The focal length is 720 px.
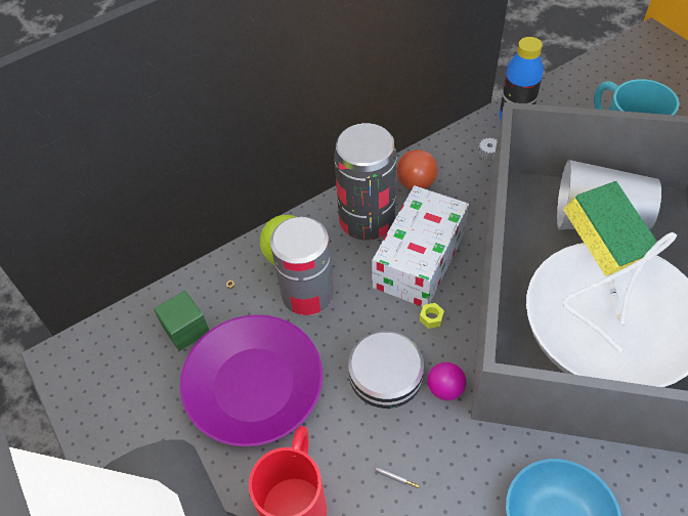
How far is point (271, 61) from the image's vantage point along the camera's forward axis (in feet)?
4.08

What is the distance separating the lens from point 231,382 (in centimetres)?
84.7

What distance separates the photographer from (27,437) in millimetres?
1744

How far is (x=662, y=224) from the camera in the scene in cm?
95.4

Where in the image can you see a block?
(181,320)

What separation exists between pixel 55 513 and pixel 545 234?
0.71 meters

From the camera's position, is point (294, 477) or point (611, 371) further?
point (611, 371)

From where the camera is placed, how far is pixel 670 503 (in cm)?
75.7

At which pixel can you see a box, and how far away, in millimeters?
(420, 246), 877 millimeters

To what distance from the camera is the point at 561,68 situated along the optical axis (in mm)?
1137

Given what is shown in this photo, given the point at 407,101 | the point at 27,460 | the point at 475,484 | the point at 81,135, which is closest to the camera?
the point at 27,460

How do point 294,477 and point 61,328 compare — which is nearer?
point 294,477

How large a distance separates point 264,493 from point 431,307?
296 mm

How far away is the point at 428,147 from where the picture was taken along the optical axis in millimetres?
1054

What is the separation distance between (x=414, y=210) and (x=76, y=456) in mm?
494

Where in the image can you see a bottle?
(523,74)

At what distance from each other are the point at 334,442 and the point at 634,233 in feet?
1.33

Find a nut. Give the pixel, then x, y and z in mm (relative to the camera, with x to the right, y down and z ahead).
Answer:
(432, 309), at (107, 63, 890)

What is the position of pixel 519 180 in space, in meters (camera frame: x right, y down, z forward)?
(0.240, -0.106, 1.007)

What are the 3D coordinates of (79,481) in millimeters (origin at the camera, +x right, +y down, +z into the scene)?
(-163, 138, 439)

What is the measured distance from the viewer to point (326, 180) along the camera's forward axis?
1570mm
